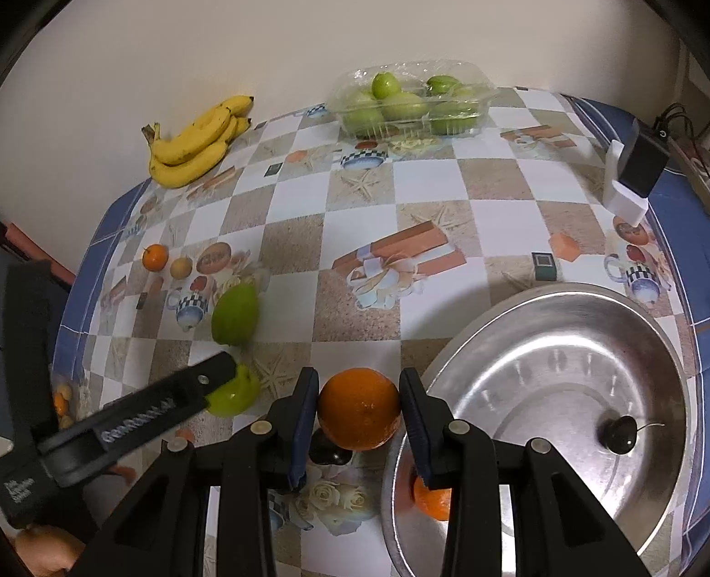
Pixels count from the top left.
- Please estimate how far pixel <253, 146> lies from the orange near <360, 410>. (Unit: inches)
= 16.3
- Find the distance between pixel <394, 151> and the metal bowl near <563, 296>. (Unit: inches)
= 8.8
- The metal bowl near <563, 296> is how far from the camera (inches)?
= 5.6
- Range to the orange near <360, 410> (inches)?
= 4.1
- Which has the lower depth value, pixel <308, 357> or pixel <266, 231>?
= pixel <308, 357>
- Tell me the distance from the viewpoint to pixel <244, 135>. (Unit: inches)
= 16.0
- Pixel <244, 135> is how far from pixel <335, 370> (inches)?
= 16.8
